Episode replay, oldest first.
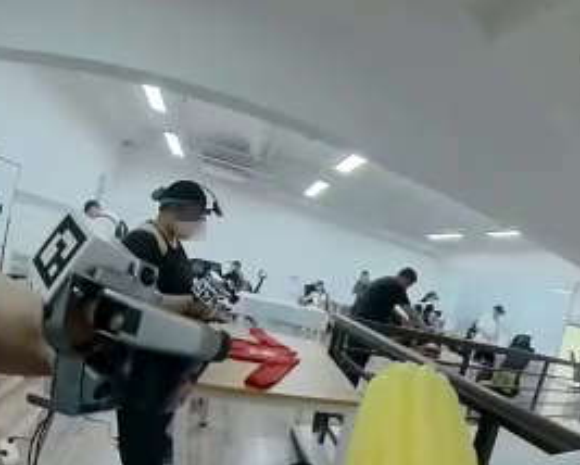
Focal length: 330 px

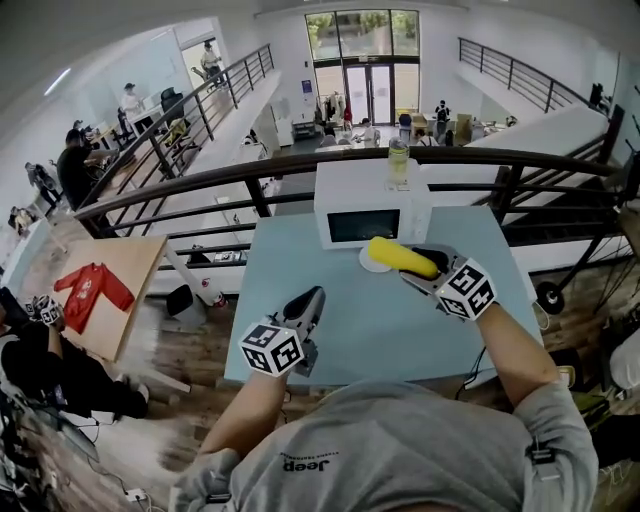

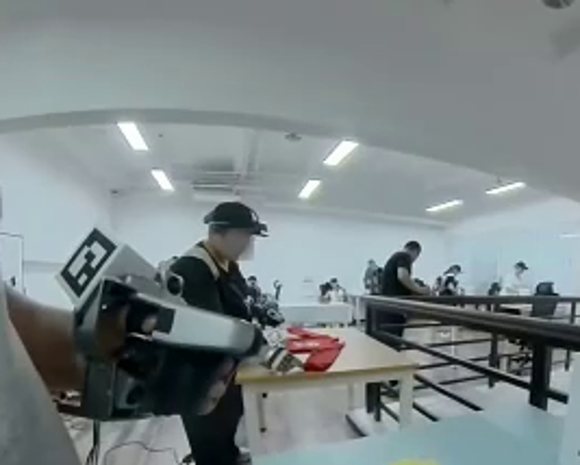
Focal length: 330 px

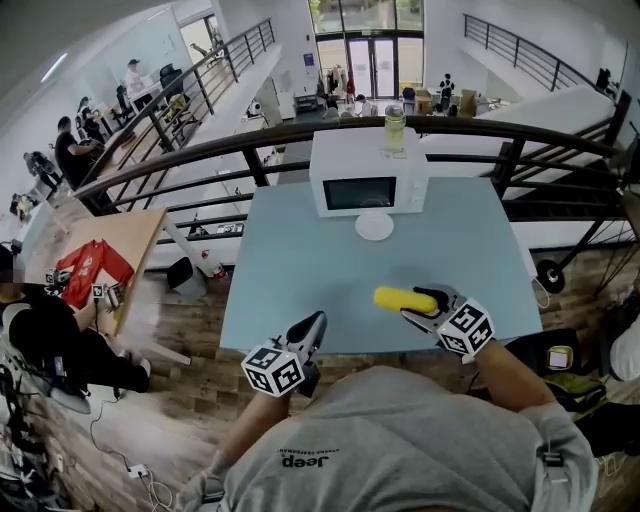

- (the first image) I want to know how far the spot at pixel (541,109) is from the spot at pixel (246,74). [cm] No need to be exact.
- 249 centimeters
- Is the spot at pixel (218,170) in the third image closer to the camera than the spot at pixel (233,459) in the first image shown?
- no
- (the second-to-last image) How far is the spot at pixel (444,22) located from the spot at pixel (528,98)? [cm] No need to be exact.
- 110 centimeters
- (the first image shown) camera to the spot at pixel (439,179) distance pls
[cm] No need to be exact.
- 245 centimeters
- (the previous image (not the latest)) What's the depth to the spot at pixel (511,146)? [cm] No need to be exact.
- 257 centimeters
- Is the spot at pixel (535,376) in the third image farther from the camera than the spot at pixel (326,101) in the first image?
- no
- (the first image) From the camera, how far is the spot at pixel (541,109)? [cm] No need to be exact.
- 240 centimeters
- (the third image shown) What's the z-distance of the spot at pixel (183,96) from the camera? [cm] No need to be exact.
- 226 centimeters
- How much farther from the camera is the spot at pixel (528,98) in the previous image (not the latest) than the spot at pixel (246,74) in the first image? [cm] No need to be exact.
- 35 centimeters
